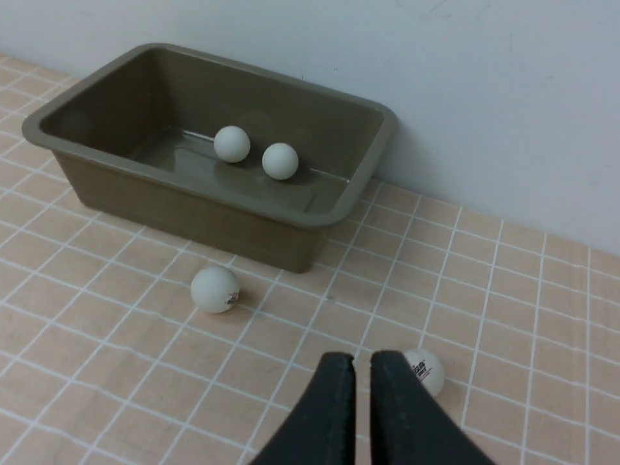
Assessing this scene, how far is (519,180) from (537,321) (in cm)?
16.3

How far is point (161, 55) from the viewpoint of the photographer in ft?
2.22

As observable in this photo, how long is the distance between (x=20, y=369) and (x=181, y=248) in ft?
0.56

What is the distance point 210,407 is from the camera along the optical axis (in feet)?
1.45

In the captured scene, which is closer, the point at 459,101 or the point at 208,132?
the point at 459,101

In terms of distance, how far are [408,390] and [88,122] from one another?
1.888ft

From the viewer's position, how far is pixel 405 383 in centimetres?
9.8

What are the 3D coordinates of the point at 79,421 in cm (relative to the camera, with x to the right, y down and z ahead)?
(-16.2, 13.4, 42.4)

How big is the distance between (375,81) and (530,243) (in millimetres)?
241

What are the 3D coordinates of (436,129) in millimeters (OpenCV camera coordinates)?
(136, -111, 626)

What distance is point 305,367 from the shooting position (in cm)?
47.6

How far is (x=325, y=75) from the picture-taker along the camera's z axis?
643 millimetres

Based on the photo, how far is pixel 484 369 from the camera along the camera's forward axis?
0.49 m

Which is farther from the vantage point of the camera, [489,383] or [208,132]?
[208,132]

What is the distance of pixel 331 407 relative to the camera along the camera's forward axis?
0.09 m

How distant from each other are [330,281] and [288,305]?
0.170ft

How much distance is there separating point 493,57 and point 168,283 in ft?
1.22

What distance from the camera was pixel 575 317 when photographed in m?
0.55

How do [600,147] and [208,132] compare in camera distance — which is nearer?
[600,147]

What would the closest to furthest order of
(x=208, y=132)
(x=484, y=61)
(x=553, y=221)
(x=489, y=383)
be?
(x=489, y=383)
(x=484, y=61)
(x=553, y=221)
(x=208, y=132)

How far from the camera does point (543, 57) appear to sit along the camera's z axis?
0.54 metres

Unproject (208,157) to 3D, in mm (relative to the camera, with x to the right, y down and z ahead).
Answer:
(-115, -86, 680)

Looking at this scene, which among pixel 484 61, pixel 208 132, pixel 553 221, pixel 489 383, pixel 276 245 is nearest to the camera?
pixel 489 383
